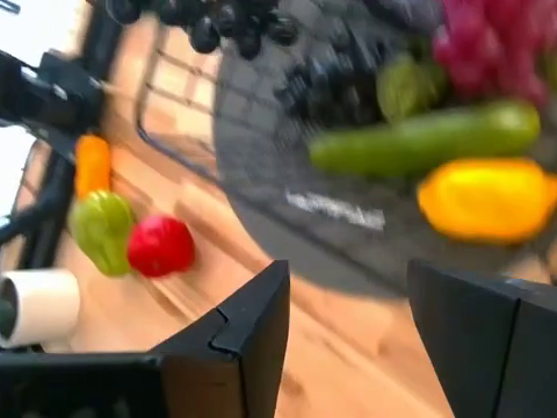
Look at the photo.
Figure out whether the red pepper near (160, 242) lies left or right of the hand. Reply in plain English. From what I can see, left.
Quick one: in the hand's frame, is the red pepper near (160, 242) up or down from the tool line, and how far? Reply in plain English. It's 11cm down in the gripper's frame.
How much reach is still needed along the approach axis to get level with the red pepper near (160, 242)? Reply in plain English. That'd be 24cm.
